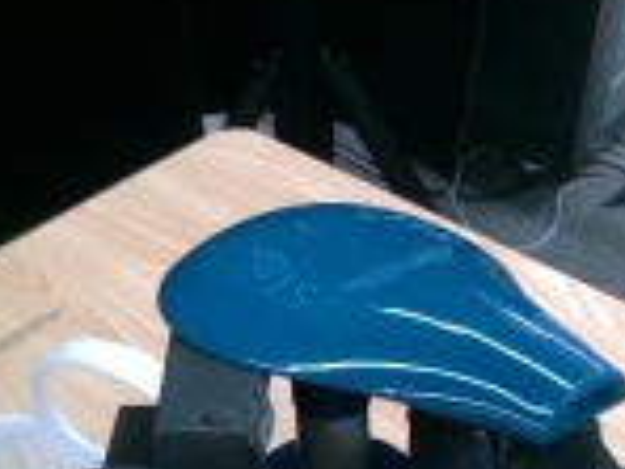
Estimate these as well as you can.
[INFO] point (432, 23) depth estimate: 140.9 cm.
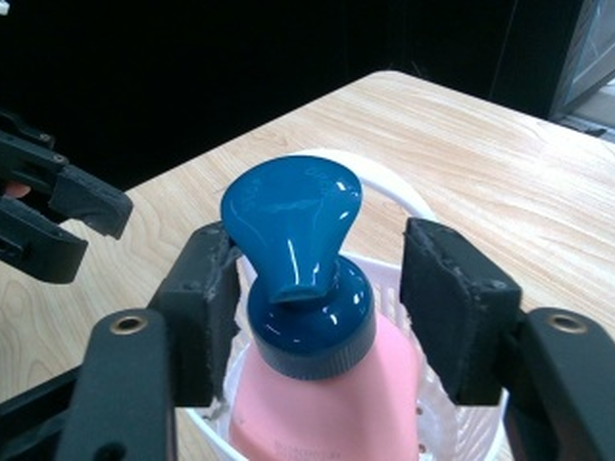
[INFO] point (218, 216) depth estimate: 36.0 cm.
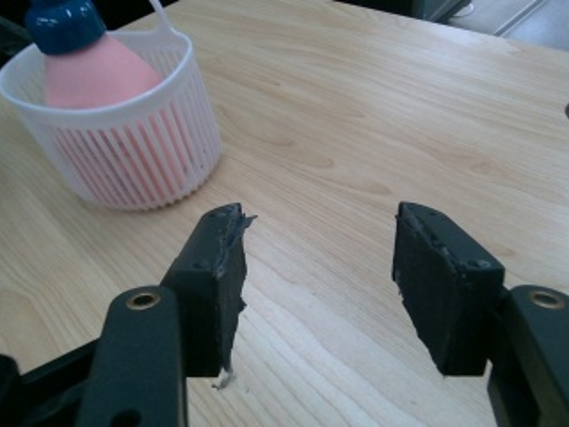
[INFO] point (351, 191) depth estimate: 26.9 cm.
